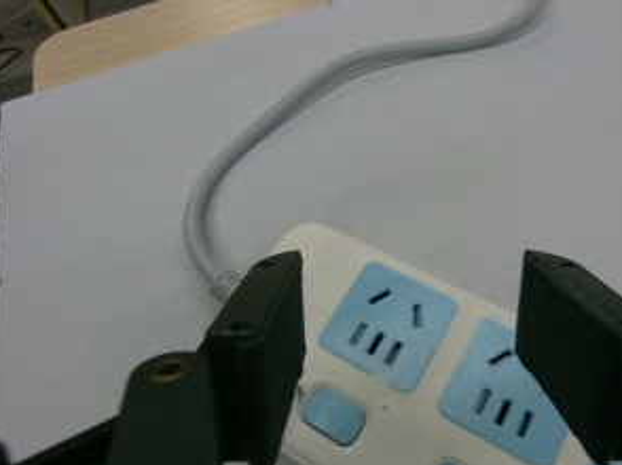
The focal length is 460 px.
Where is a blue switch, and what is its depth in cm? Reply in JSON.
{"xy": [333, 415], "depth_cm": 13.2}
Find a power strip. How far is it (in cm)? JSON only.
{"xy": [426, 428], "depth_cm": 12.9}
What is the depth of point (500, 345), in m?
0.138
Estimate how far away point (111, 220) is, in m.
0.211
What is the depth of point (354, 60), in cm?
24.2
